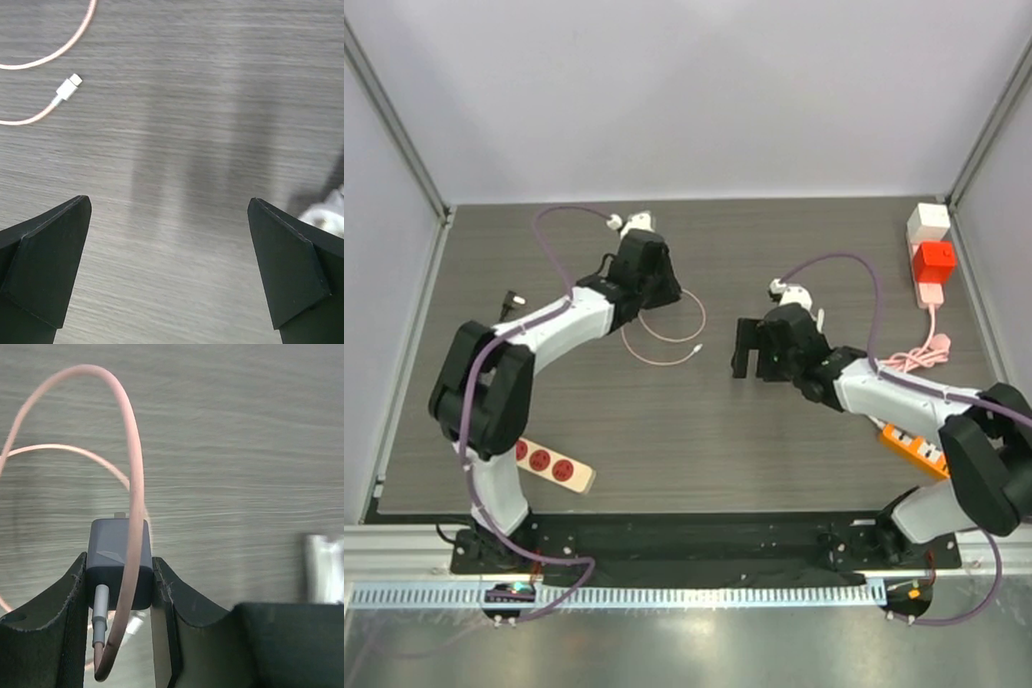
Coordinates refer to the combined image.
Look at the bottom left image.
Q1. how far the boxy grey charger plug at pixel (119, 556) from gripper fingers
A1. 2.6 centimeters

